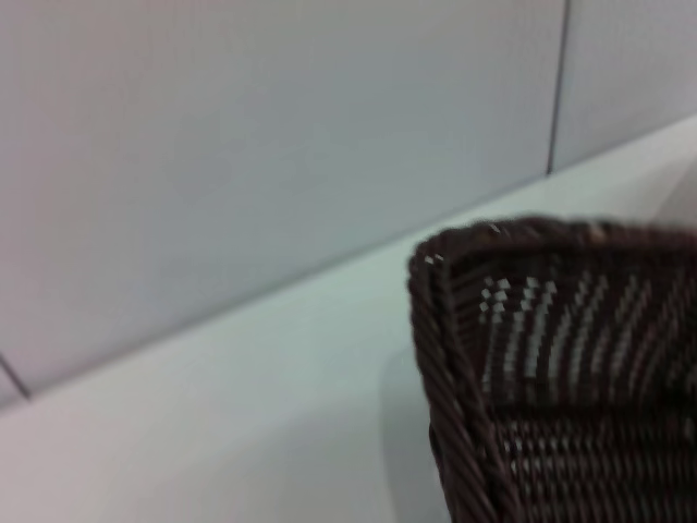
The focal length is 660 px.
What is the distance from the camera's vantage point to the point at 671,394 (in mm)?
402

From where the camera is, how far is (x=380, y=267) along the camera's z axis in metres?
0.49

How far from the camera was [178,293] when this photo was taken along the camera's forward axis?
451 mm

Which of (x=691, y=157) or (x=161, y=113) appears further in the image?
(x=691, y=157)

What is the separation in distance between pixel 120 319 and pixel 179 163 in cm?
11.8

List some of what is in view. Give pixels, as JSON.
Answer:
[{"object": "brown basket", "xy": [545, 339]}]

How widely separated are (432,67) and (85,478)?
333 millimetres

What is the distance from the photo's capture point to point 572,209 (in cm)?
52.5

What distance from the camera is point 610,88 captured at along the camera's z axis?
1.748 ft

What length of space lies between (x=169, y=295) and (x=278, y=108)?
147mm

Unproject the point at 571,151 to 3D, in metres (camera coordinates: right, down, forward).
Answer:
(0.190, -0.093, 0.553)

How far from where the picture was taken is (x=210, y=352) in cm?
44.5

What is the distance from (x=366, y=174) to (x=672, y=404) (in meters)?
0.24

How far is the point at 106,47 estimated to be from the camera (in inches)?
13.31

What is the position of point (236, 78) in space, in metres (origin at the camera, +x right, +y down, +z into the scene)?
(-0.060, -0.106, 0.382)

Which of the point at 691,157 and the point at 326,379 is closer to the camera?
the point at 326,379

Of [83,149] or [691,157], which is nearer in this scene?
[83,149]

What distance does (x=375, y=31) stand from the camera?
1.331 ft
